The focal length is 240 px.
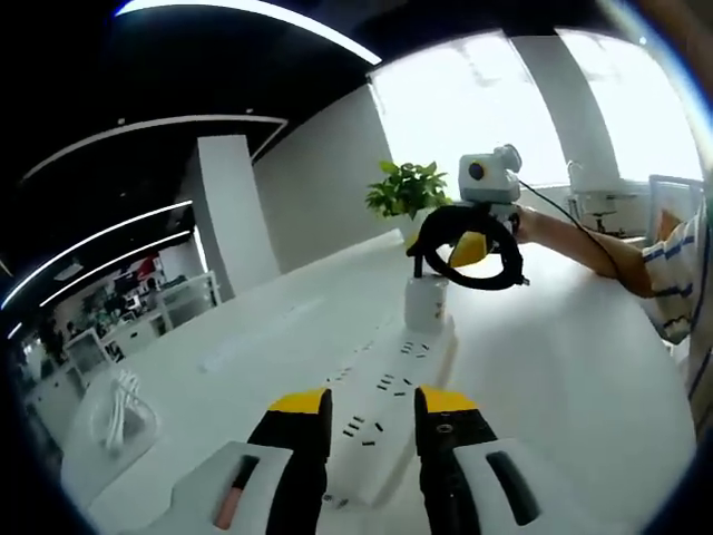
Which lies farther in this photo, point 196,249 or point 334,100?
point 196,249

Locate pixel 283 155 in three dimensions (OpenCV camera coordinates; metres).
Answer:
(-1.230, -1.830, 2.965)

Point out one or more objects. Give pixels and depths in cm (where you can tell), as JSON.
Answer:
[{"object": "power strip", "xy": [384, 418], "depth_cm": 13.3}, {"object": "desk", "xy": [557, 390]}]

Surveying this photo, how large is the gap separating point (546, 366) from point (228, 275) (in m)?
3.140

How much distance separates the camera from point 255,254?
9.685 feet

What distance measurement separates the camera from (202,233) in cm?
265.2

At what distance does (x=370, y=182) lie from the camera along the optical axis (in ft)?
8.129

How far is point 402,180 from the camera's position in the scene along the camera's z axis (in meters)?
0.901

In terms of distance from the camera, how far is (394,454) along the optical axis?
0.114 meters

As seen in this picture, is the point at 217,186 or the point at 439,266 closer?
the point at 439,266

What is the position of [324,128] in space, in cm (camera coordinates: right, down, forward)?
(-53.4, -190.2, 249.3)

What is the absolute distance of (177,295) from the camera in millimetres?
1111

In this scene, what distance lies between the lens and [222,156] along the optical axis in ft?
7.772

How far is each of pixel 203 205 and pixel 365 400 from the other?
3.262 meters

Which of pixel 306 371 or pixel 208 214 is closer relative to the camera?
pixel 306 371

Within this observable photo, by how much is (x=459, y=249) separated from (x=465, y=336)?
0.101 m

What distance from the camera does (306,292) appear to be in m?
0.618

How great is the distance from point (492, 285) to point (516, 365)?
76 millimetres
